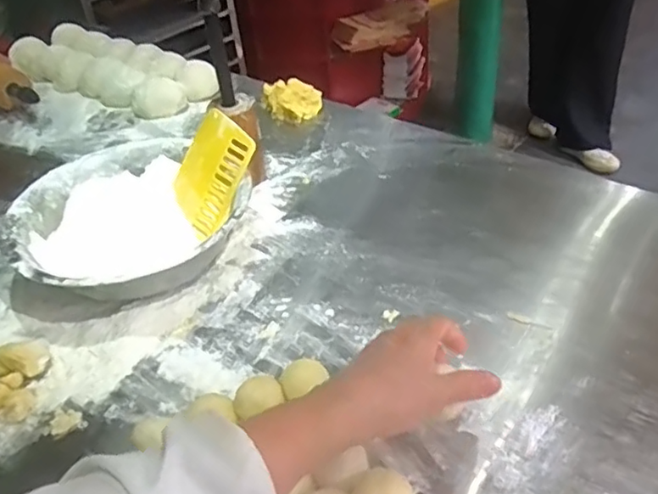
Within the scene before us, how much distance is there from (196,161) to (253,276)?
0.180 metres

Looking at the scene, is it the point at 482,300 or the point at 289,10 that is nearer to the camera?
the point at 482,300

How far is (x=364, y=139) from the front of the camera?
932 mm

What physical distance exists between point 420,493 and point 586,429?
0.539 ft

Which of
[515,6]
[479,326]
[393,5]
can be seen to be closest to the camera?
[479,326]

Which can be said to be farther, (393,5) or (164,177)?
(393,5)

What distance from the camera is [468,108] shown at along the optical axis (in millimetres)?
2261

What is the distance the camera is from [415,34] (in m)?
2.474

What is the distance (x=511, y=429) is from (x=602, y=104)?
6.213 ft

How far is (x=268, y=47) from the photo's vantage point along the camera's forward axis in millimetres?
2109

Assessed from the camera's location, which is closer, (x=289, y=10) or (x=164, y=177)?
(x=164, y=177)

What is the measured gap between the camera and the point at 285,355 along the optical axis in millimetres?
626

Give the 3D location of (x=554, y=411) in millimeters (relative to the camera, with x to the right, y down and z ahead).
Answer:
(204, 149, 549)

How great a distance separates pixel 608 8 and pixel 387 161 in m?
1.441

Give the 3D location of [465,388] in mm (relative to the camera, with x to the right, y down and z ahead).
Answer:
(98, 102, 438)

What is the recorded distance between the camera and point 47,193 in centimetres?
77.3

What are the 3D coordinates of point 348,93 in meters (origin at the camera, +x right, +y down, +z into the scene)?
(0.073, -0.581, 2.315)

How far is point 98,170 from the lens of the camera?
809mm

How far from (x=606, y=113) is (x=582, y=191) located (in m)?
1.574

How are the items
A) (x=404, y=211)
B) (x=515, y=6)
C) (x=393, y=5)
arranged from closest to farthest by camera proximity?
1. (x=404, y=211)
2. (x=393, y=5)
3. (x=515, y=6)

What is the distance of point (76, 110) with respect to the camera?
1110mm

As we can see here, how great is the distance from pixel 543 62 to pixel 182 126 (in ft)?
4.769

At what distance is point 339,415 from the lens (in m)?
0.386
